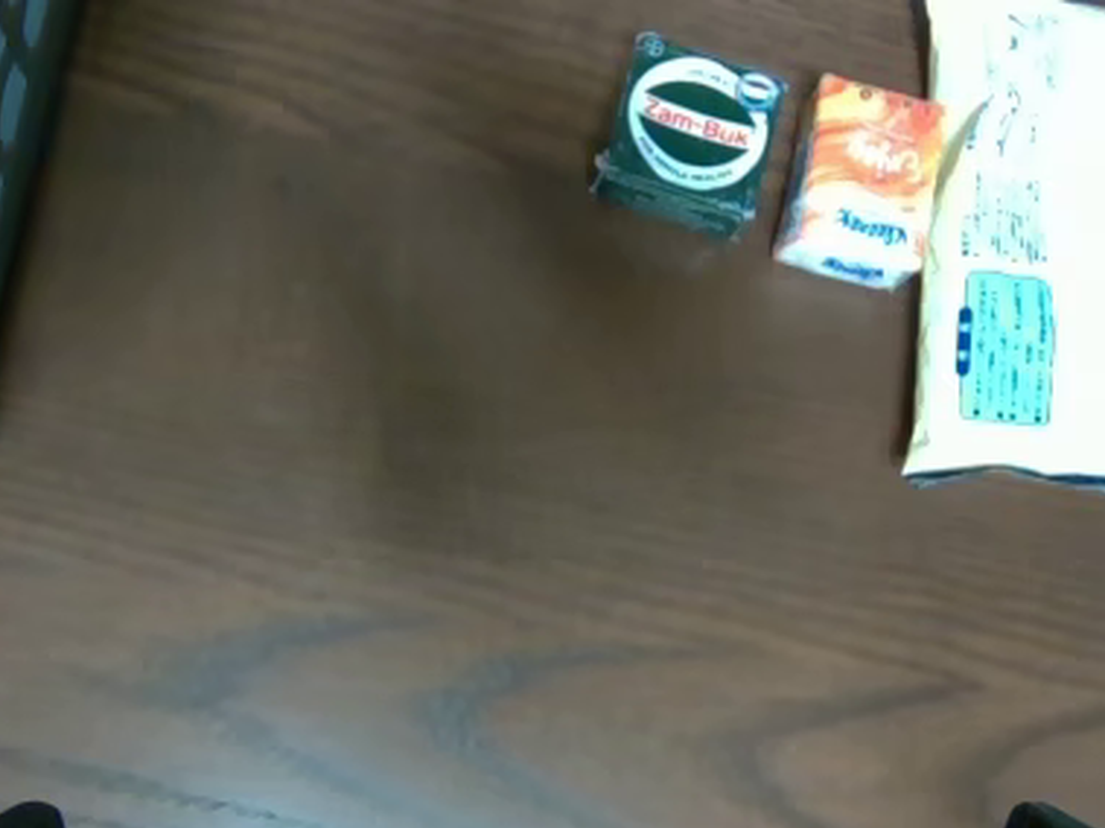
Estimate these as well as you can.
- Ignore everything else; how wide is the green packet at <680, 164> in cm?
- Around 5.9 centimetres.
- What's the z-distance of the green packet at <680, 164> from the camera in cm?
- Around 36.0 centimetres.
